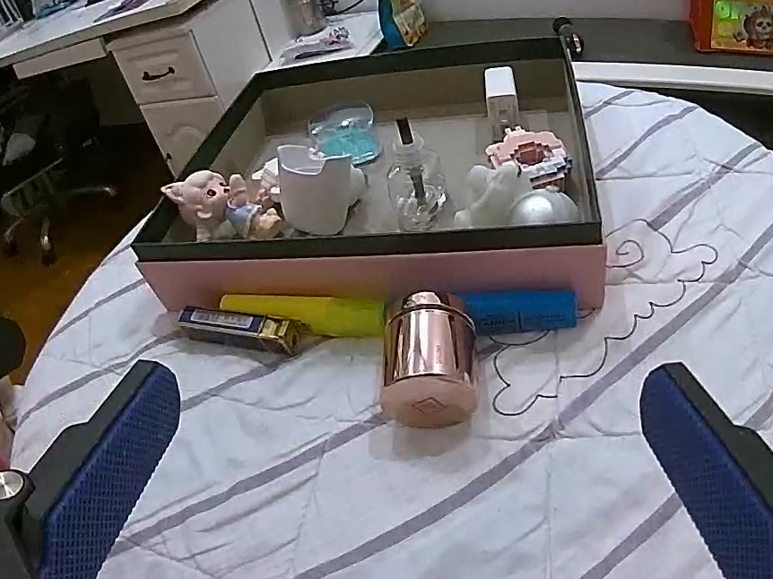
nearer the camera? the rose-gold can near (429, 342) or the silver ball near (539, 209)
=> The rose-gold can is closest.
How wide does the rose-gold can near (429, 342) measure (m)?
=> The rose-gold can near (429, 342): about 0.042 m.
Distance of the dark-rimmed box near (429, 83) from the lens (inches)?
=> Its depth is about 18.7 in.
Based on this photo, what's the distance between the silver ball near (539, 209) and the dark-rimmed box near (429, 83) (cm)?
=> 22.2 cm
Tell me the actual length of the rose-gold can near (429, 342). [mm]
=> About 65 mm, I think.
